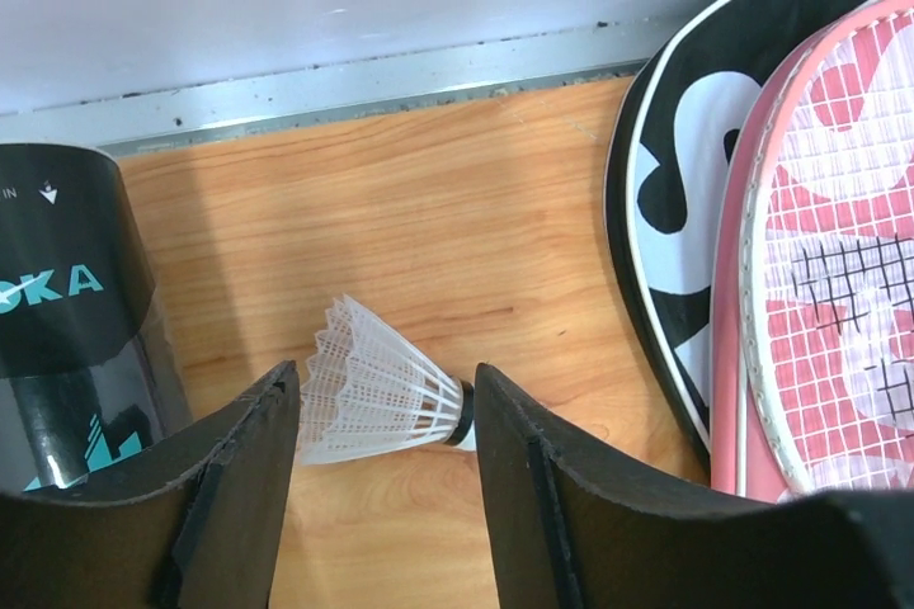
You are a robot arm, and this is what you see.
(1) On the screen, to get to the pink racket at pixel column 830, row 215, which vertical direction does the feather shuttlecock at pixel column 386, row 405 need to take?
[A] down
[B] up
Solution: [B]
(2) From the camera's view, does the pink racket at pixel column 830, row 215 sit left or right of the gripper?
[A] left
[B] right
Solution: [B]
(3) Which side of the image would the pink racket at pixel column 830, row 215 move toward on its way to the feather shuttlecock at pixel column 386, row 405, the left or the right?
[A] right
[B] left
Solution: [B]
